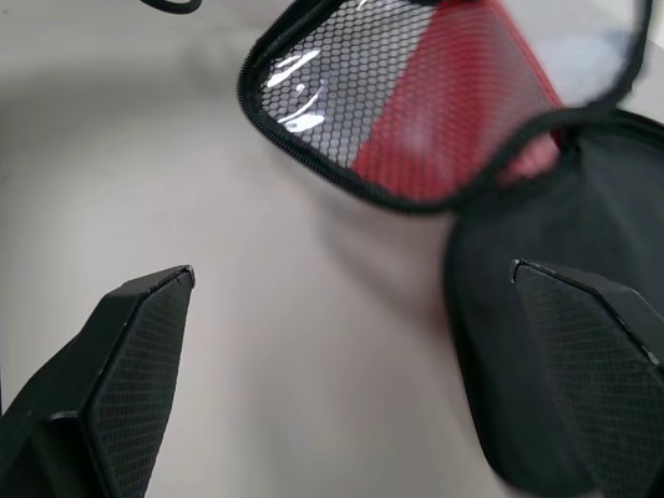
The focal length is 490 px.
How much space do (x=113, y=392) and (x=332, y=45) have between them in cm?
16.3

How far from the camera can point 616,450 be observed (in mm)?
76

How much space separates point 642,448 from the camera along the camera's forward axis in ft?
0.231

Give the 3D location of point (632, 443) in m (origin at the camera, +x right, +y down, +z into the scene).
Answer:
(0.042, 0.028, 0.072)

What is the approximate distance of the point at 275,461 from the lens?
0.586 ft

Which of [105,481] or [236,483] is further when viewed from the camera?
[236,483]

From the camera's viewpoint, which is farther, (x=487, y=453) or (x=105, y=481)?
(x=487, y=453)

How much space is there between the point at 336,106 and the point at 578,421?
0.139 meters

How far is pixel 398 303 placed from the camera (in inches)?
9.11

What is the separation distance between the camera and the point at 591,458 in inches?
3.24

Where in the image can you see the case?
(432,100)

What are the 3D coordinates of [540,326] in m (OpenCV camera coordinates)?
(0.041, 0.015, 0.101)

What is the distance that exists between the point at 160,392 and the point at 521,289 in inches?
3.04

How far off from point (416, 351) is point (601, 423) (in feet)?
0.458

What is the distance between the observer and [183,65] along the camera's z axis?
30.0cm

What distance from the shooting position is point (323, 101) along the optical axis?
0.623ft

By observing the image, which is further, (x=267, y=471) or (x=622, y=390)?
(x=267, y=471)

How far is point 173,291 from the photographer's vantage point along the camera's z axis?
91mm
